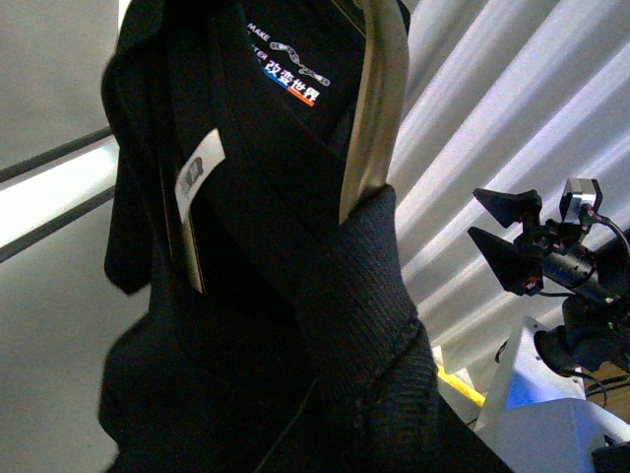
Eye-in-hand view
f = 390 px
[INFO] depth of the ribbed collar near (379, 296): 6.8 centimetres.
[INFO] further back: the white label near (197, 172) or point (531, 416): Point (531, 416).
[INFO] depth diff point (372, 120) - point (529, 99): -108.1 centimetres.
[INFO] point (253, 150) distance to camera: 12.6 centimetres.
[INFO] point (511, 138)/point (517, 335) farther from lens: Point (511, 138).
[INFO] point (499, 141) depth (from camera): 129.8 centimetres.
